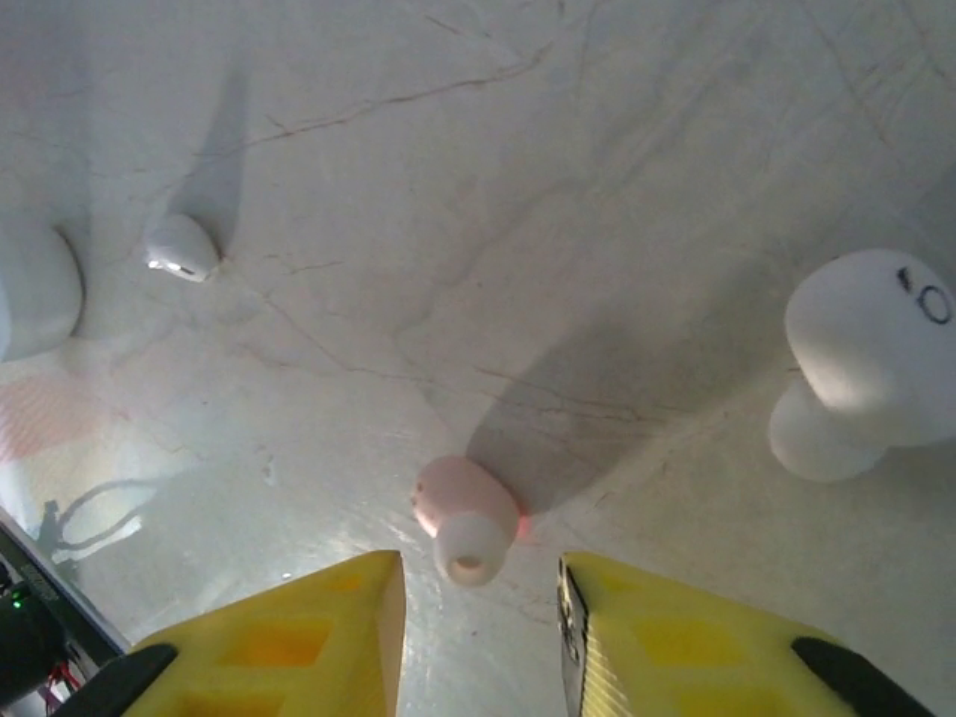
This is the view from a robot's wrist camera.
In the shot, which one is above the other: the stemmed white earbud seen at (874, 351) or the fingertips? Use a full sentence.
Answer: In the shot, the stemmed white earbud seen at (874, 351) is above the fingertips.
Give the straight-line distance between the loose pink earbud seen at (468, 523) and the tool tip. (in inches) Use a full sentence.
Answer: The separation between the fingertips and the loose pink earbud seen at (468, 523) measures 0.4 in.
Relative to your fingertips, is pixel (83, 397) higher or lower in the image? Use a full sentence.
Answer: Pixel (83, 397) is higher in the image.
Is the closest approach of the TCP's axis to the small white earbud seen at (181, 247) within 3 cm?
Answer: Nope.
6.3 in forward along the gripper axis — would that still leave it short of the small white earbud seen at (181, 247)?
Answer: Nope.
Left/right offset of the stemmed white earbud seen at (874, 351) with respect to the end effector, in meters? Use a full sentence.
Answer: The lateral shift required before the jaws line up with the stemmed white earbud seen at (874, 351) is 0.039 m to the right.
